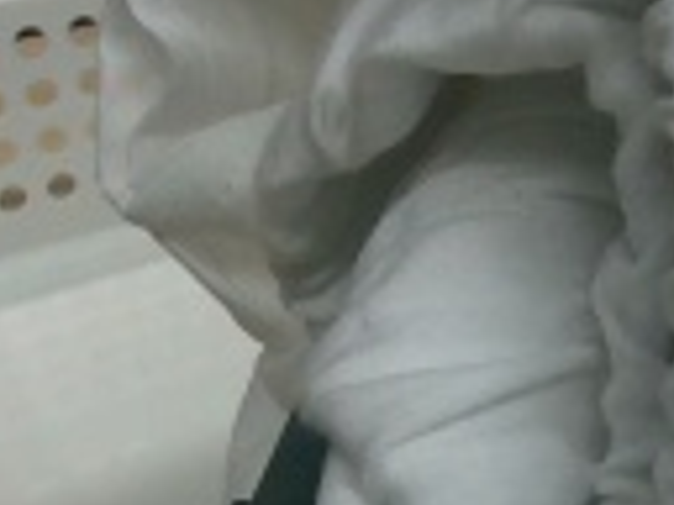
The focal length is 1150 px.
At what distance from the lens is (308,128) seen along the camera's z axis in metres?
0.094

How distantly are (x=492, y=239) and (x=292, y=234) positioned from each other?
0.021m

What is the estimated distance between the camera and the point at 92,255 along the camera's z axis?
369 mm

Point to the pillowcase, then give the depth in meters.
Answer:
(650, 455), 0.072 meters

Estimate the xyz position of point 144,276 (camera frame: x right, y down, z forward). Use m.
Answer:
(-0.057, 0.008, 0.364)

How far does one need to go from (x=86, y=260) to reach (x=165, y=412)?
69 millimetres

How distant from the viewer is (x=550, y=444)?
0.078 metres

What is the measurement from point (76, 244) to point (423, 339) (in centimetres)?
30.0

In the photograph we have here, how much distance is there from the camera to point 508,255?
8.4cm

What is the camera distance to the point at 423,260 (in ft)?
0.282

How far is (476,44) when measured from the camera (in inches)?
3.20

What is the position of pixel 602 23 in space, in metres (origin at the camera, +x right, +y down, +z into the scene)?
(0.017, -0.015, 0.075)

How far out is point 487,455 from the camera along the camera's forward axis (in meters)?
0.078

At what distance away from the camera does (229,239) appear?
10.8 centimetres
